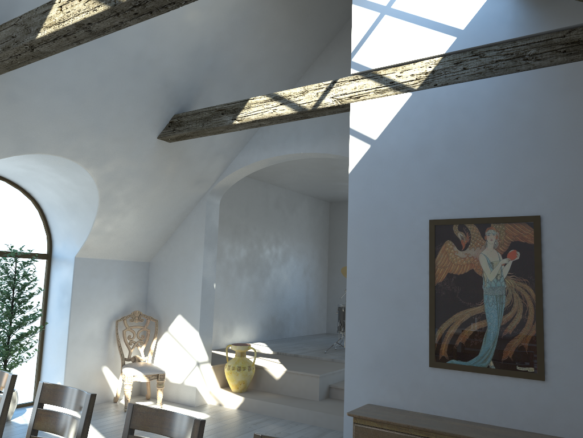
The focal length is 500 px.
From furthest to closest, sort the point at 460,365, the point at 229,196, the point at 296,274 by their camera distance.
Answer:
the point at 296,274, the point at 229,196, the point at 460,365

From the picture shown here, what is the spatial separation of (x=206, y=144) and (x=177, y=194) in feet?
2.68

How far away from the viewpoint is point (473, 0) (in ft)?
12.2

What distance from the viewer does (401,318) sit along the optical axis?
373cm

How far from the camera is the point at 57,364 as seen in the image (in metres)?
6.10

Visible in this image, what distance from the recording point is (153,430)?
7.53 feet

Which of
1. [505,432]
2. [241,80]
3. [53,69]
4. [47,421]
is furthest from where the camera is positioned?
[241,80]

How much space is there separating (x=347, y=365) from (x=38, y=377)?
14.2ft

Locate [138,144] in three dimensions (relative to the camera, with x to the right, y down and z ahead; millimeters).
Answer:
(-1640, -797, 5416)

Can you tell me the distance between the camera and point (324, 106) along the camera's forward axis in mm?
4353

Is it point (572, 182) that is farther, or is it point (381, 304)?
point (381, 304)

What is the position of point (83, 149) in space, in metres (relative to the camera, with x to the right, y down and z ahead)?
(-2.08, -0.70, 5.06)

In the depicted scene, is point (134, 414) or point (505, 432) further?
point (505, 432)

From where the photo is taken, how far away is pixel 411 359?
3653 mm

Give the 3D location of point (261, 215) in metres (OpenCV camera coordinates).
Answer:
(-0.57, -0.07, 9.40)

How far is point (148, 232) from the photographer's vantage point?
664 cm

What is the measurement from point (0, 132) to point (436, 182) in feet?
12.2

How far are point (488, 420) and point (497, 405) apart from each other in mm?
118

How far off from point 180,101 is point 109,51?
3.28ft

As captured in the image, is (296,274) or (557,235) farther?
(296,274)

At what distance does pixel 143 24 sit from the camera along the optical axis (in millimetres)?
4423

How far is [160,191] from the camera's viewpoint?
6.17 metres

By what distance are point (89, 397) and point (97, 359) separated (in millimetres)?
4196
